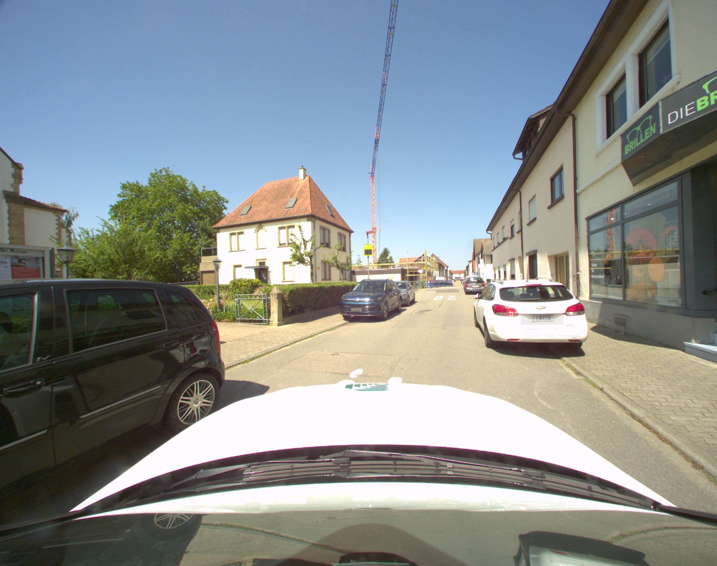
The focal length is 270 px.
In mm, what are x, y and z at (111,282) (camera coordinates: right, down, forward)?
(-2483, 9, 2642)

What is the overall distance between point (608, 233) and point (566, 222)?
1670 mm

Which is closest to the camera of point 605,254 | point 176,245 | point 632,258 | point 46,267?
point 46,267

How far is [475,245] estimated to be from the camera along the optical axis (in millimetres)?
59615

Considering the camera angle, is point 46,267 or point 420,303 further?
point 420,303

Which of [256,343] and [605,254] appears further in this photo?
[605,254]

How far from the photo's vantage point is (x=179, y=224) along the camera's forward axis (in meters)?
39.9

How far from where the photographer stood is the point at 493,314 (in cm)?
554

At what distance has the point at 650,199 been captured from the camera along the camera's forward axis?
658cm

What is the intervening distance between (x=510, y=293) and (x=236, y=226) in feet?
92.8

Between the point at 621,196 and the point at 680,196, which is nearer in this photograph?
the point at 680,196

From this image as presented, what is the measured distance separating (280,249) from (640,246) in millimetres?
24908

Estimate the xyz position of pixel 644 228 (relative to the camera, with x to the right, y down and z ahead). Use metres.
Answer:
(7.31, -1.35, 6.97)

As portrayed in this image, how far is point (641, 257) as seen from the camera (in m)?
7.09

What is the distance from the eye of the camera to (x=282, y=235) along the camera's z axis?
26.7 m

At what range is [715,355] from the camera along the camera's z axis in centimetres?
420

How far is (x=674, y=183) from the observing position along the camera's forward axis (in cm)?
496

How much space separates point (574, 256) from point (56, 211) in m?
40.7

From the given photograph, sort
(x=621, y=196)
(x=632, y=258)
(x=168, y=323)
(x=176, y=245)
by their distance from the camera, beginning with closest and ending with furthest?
(x=168, y=323) → (x=621, y=196) → (x=632, y=258) → (x=176, y=245)

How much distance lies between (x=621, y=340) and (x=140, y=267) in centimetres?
1822

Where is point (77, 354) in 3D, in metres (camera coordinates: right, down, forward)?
(-2.19, 0.56, 2.05)

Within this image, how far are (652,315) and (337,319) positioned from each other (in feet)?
29.3

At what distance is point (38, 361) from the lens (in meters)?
1.85
